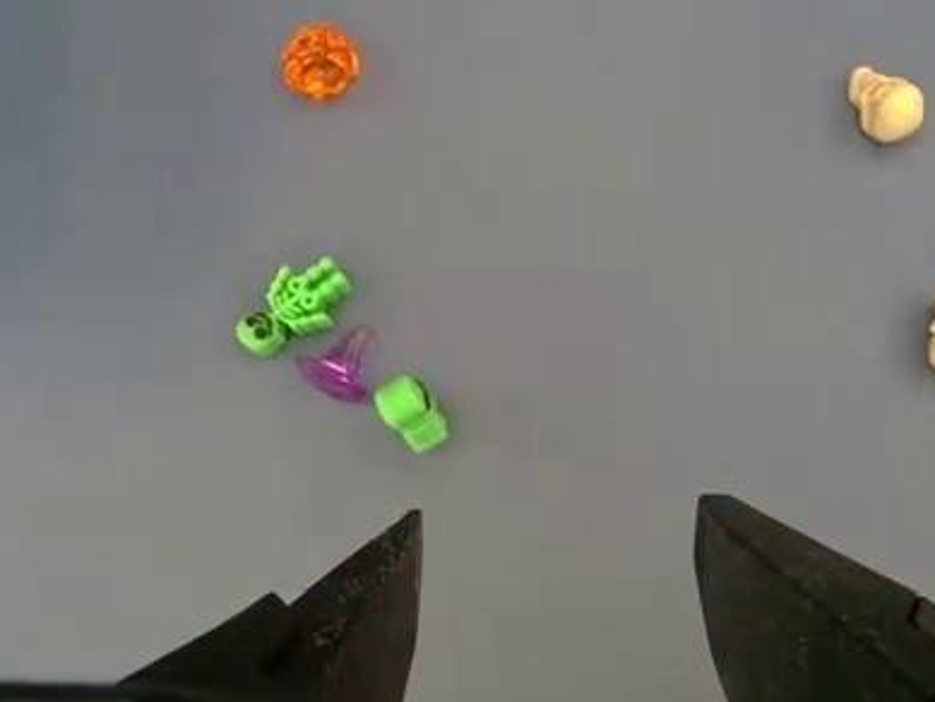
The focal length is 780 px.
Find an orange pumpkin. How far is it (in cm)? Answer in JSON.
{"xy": [316, 61], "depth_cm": 23.6}
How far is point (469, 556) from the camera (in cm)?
20.8
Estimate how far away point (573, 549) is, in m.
0.20
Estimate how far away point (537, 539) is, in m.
0.21
